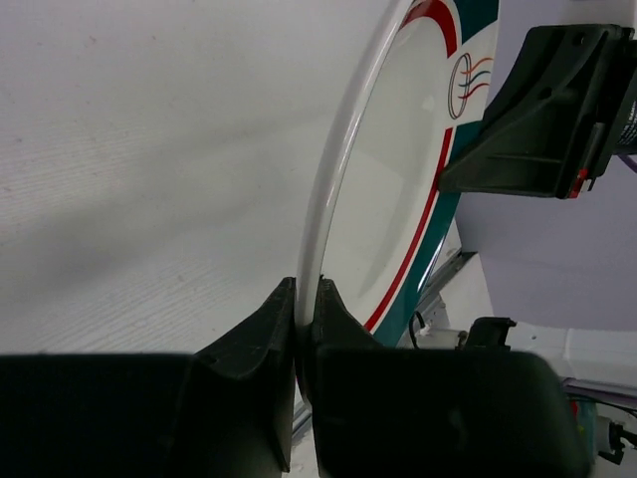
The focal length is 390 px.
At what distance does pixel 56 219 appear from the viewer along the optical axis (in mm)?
311

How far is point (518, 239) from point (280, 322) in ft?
2.657

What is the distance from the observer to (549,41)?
0.235 m

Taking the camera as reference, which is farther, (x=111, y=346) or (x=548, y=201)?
(x=548, y=201)

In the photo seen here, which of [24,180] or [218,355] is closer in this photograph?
[218,355]

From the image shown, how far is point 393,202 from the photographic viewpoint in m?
0.214

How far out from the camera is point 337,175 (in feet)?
0.332

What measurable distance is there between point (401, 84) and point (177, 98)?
291mm

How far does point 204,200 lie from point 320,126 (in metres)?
0.212

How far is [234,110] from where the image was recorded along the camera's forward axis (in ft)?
1.436

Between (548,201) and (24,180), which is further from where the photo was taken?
(548,201)

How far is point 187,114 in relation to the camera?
39.8cm

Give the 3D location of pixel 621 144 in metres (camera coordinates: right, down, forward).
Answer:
(0.190, -0.063, 0.243)

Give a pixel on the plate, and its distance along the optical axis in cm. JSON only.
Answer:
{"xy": [399, 178], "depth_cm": 21.0}

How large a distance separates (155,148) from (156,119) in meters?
0.030

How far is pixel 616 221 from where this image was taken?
2.207 ft

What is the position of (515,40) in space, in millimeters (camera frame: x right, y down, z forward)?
(337, -354, 668)

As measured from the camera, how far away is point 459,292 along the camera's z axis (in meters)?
0.781
